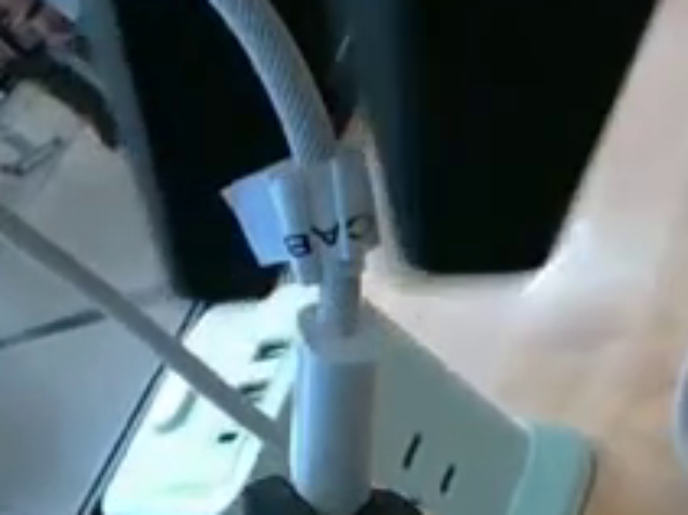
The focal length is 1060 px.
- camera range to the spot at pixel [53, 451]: 122.1 inches.
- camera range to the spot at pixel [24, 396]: 143.2 inches.
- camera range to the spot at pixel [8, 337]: 164.9 inches.
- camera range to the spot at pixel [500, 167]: 2.9 inches.
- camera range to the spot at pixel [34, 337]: 155.6 inches.
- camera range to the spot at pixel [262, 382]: 9.4 inches.
